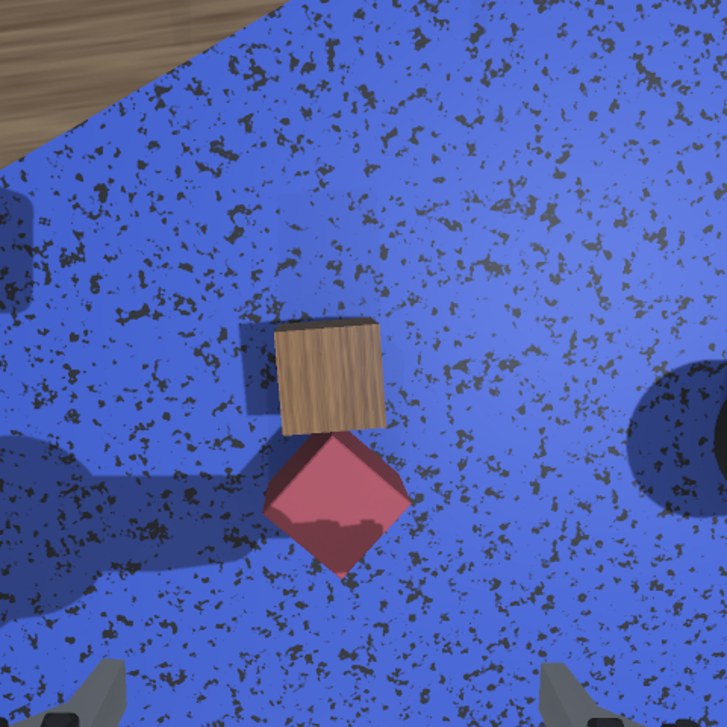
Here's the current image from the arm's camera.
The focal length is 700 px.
end effector lateral offset to the spot at <34, 193> = 4.6 in to the left
gripper move toward the cube at <335, 499> = 0.0 in to the right, then 0.5 in up, then 3.7 in forward
viewer distance to the spot at <521, 335> = 11.2 in
